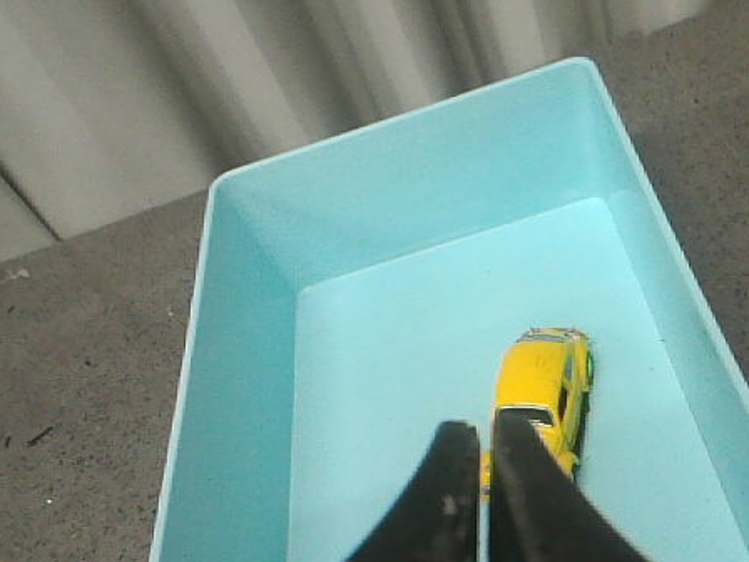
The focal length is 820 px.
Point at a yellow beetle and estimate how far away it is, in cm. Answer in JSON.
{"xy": [545, 375], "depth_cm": 41.4}
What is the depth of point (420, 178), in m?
0.518
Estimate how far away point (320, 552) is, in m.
0.423
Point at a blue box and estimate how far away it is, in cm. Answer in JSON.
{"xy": [378, 260], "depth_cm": 55.9}
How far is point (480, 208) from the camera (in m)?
0.542
